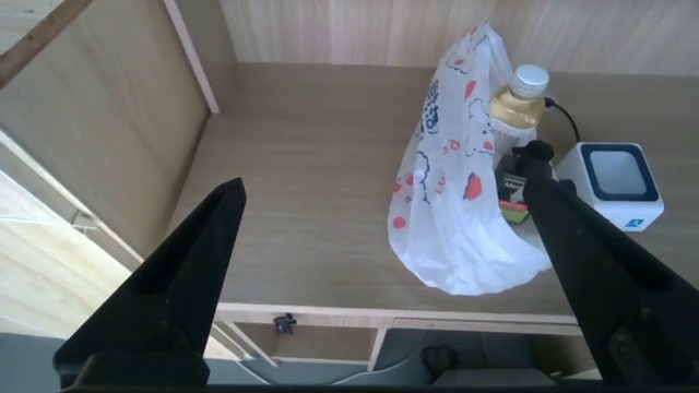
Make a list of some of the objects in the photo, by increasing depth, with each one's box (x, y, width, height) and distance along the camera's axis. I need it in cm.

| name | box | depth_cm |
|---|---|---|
| white plastic bag | [388, 22, 162, 273] | 40.4 |
| plastic bottle | [489, 64, 60, 103] | 42.4 |
| white cube device | [555, 143, 109, 88] | 47.1 |
| small black clamp | [273, 313, 24, 23] | 48.0 |

